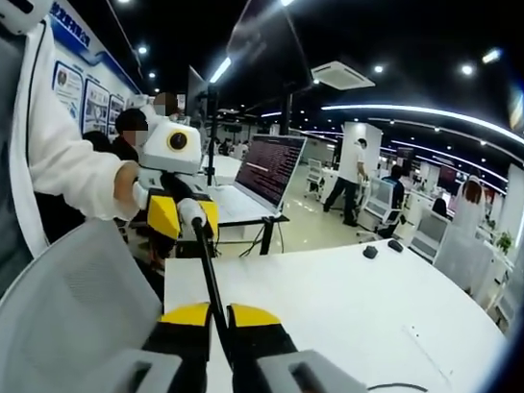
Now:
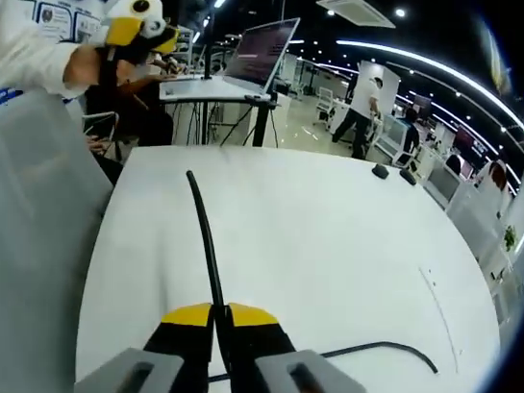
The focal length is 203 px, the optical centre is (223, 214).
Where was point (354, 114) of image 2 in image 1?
[343, 182]
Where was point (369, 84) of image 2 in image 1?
[354, 147]
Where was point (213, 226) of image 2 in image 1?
hidden
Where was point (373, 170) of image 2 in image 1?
[364, 253]
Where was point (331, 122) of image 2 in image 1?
[321, 192]
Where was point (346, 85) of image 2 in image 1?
[332, 148]
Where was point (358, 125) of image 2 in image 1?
[347, 191]
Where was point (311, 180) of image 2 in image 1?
[314, 280]
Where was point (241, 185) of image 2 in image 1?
[264, 296]
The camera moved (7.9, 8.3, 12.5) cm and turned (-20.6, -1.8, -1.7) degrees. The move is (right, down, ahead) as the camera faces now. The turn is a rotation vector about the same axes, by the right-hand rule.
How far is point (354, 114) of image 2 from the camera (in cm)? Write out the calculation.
Same point in image 1: (343, 182)
Lens distortion: too large to triangulate
Estimated depth ≈ 255.1 cm
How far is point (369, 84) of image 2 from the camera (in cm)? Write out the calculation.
Same point in image 1: (354, 147)
Lens distortion: too large to triangulate
Estimated depth ≈ 204.5 cm
